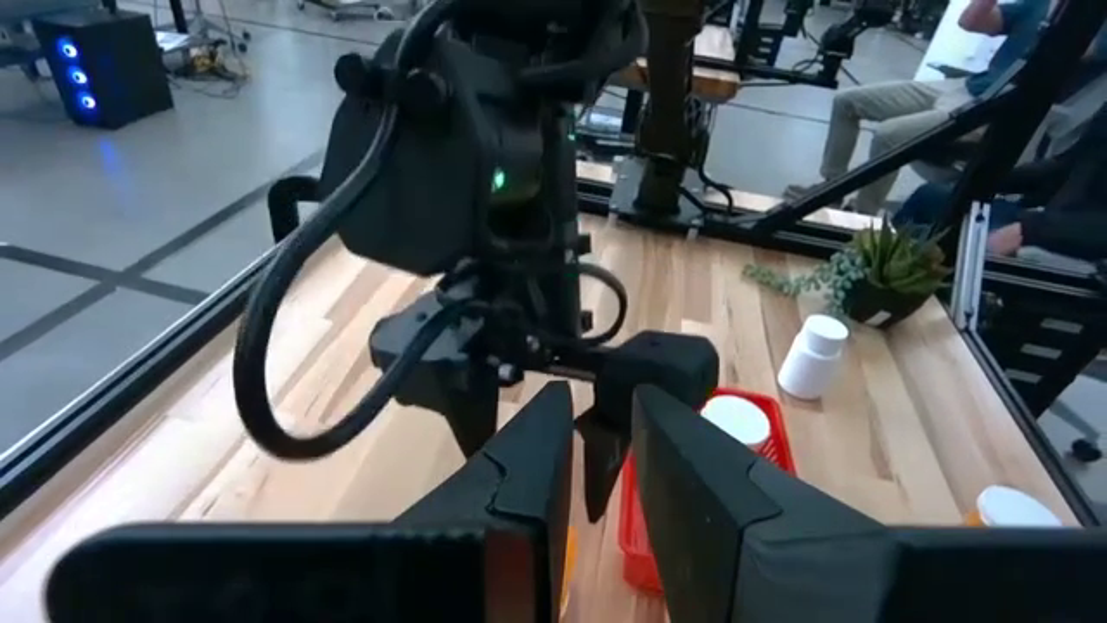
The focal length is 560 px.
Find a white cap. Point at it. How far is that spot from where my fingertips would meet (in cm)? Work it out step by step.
Where the fingertips would meet: at (609, 414), depth: about 11.0 cm
White cap: at (1009, 509), depth: about 35.0 cm
Ahead = object depth - fingertip depth = 35.0 - 11.0 = 24.0 cm
Right of the fingertips: about 27.6 cm
Down from the fingertips: about 10.3 cm
Distance = sqrt(ahead^2 + right^2 + down^2) = sqrt(24.0^2 + 27.6^2 + 10.3^2) = 38.0 cm
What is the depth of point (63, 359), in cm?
155.2
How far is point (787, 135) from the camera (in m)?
3.614
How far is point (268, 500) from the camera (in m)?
0.371
